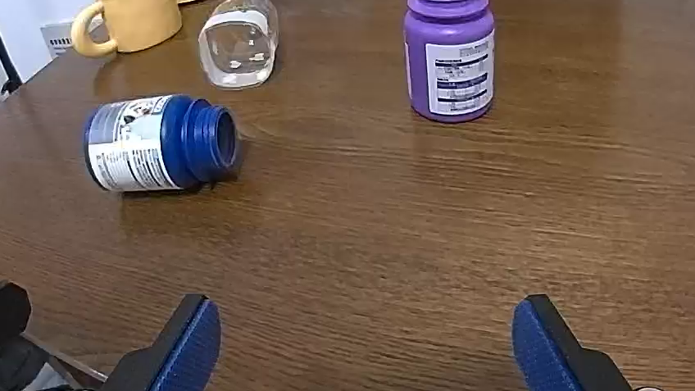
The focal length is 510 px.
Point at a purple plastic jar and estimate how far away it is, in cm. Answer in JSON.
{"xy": [448, 19], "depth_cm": 30.9}
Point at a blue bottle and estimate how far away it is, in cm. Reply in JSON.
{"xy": [157, 141], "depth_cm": 29.0}
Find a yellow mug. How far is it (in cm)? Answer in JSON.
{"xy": [138, 8], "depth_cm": 51.4}
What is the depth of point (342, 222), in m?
0.293
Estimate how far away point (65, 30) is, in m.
1.199
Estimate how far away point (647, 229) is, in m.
0.257
